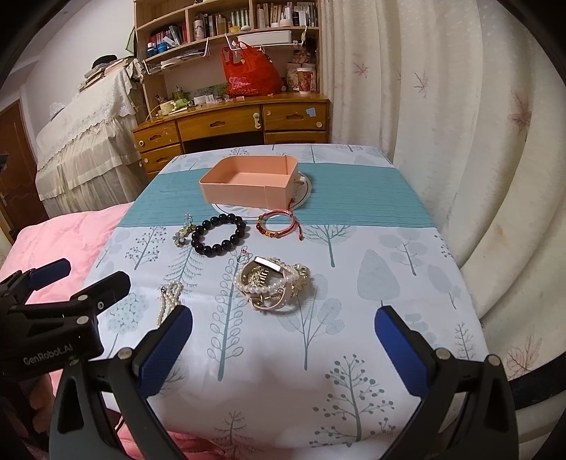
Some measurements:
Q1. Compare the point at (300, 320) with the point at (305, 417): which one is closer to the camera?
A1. point at (305, 417)

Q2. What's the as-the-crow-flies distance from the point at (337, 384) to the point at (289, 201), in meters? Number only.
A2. 0.297

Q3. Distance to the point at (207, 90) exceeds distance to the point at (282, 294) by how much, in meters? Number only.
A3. 1.027

